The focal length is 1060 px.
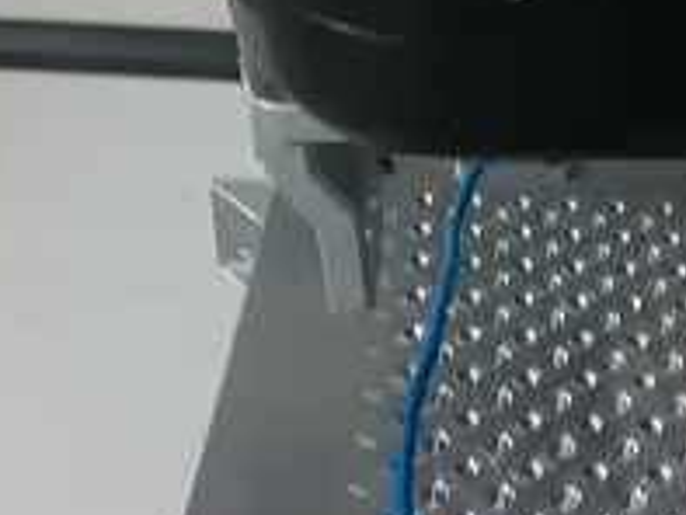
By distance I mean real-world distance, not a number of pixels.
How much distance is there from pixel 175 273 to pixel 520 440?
0.17 m

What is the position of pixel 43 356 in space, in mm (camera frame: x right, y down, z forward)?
(-106, 35, 398)

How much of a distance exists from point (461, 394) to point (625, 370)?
0.06 m

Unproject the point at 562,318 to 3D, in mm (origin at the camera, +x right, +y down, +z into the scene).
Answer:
(80, 22, 380)

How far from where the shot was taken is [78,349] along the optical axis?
40.1 centimetres

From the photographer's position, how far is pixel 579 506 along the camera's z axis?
31.5 cm

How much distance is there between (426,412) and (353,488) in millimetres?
38

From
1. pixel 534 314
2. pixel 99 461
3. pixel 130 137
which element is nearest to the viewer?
pixel 99 461

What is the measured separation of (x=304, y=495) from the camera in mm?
324

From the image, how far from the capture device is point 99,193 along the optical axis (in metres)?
0.48

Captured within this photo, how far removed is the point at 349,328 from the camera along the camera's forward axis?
1.242ft

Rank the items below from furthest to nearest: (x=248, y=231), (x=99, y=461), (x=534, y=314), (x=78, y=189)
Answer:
(x=78, y=189) → (x=248, y=231) → (x=534, y=314) → (x=99, y=461)

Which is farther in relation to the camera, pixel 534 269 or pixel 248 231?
pixel 248 231

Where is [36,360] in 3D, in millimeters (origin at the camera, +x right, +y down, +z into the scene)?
(-108, 36, 397)

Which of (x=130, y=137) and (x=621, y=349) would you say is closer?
(x=621, y=349)

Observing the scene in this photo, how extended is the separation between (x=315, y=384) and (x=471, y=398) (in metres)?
0.05

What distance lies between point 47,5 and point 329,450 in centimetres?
159.5

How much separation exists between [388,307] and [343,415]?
5.3cm

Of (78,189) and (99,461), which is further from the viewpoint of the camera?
(78,189)

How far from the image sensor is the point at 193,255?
1.454 feet

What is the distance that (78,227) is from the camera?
1.513ft

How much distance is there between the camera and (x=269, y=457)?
1.101 ft

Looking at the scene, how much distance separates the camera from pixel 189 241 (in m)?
0.45
